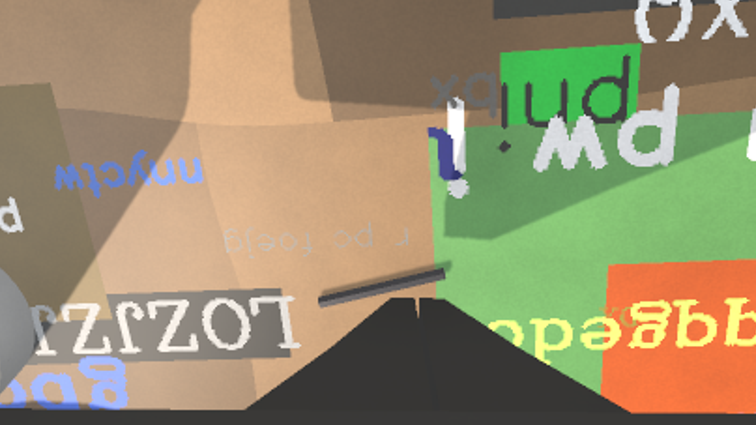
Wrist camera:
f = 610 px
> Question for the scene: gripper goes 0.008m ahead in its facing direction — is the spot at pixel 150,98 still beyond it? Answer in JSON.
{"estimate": true}
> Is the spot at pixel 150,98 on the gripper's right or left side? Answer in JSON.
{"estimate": "left"}
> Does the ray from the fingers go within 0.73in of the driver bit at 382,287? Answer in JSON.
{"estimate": true}
